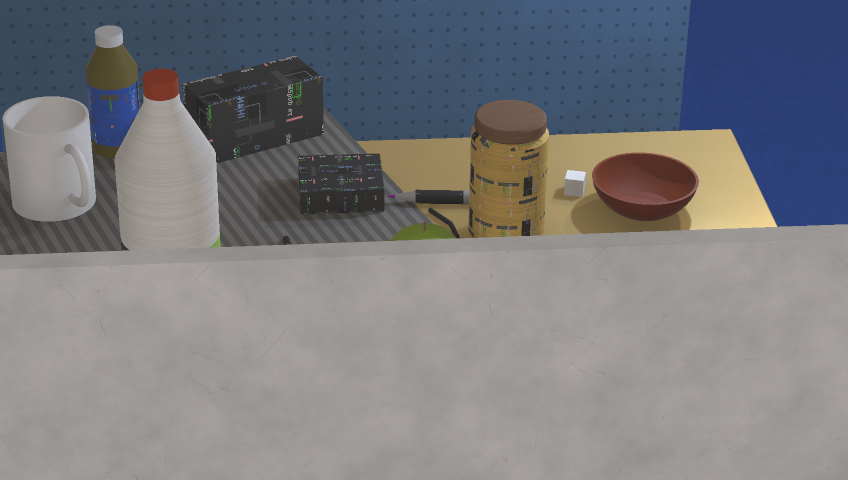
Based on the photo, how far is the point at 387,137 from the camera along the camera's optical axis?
8.373ft

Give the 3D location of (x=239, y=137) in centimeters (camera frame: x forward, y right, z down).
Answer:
(217.2, -20.6, -11.4)

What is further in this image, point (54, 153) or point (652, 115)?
point (652, 115)

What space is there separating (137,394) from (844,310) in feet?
1.769

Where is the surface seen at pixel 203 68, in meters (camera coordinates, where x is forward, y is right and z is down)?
(2.476, -0.280, -0.218)

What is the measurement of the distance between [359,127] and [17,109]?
588 millimetres

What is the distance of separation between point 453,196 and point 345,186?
0.117 meters

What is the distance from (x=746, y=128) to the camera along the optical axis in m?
4.068

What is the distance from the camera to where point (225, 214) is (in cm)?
207.7

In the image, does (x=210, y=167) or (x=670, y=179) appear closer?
(x=210, y=167)

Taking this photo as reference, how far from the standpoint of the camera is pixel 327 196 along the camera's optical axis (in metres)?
2.070

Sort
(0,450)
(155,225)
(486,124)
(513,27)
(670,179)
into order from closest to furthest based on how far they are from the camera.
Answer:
(0,450) < (155,225) < (486,124) < (670,179) < (513,27)

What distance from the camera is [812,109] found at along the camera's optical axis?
13.602 feet

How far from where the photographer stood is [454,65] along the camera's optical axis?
250.7cm

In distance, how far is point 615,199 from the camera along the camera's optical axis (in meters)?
2.042

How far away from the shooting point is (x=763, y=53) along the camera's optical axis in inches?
172.35

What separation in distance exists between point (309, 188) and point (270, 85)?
0.545ft
